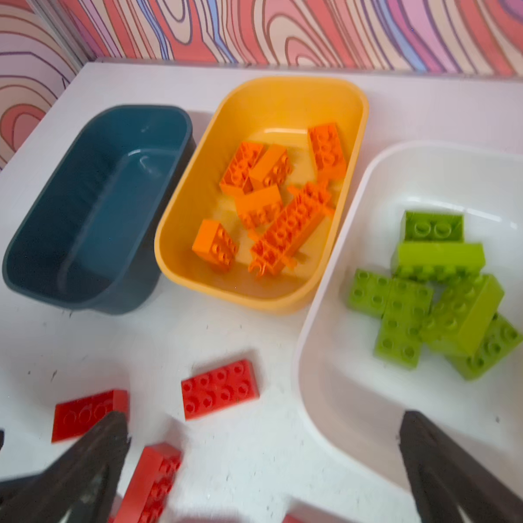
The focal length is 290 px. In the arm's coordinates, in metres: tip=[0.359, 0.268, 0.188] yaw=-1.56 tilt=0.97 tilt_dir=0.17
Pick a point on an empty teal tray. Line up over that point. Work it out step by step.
Empty teal tray: pixel (93, 212)
Going straight down, the gripper lands at: (306, 425)
Offset right in the image ~ -0.265 m
Offset up in the image ~ 0.241 m
Image right, in the arm's axes = (cos(yaw), sin(yaw)) = (cos(-1.56), sin(-1.56)) = (0.011, -1.000)
Image up, in the arm's axes = (-sin(yaw), cos(yaw)) = (1.000, 0.011)
Move = offset right * image right + offset up * image up = -0.265 * (0.011, -1.000) + 0.241 * (1.000, 0.011) = (0.238, 0.268) m
Target = tip + move = (0.359, 0.268) + (0.238, 0.268) = (0.597, 0.536) m
Length of the move = sqrt(0.238**2 + 0.268**2) = 0.358 m
Lined up already (within 0.02 m)? 0.358 >= 0.02, so no
